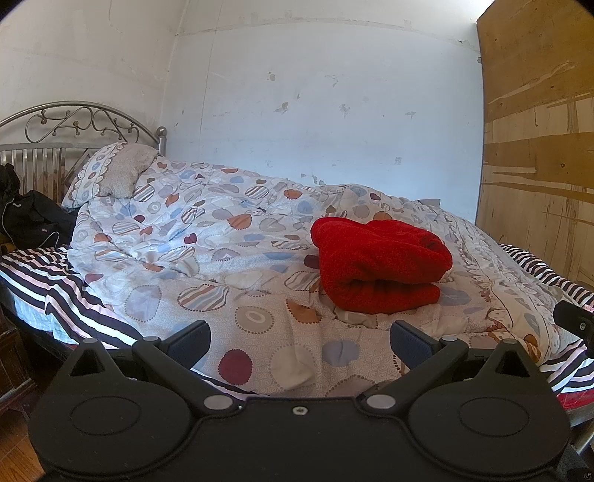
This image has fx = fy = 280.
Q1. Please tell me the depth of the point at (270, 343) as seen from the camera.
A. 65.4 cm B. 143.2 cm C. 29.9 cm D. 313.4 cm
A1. C.

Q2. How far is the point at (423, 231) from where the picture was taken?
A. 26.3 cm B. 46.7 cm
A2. B.

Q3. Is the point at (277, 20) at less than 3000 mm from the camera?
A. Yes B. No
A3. A.

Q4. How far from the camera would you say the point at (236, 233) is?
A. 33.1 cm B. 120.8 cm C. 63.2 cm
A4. C.

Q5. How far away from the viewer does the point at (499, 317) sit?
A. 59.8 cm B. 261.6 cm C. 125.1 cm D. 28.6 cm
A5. D.

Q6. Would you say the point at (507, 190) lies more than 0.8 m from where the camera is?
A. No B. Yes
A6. B.

